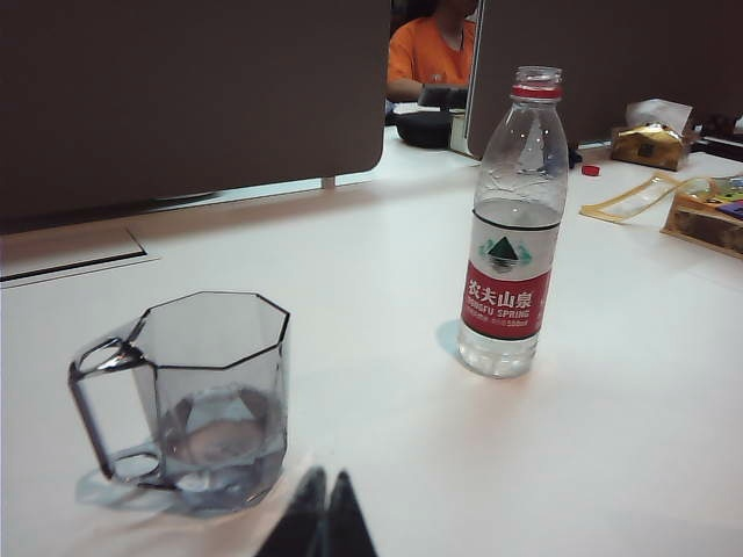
Input: Check whether the width of the bottle seen at (x=523, y=182) is under 1.2 in. True or false?
Output: false
Input: Depth reading at the bottle seen at (x=523, y=182)? Round it.
Output: approximately 14 in
Input: From end to end, how long is the bottle seen at (x=523, y=182)? Round it.
Output: approximately 9 in
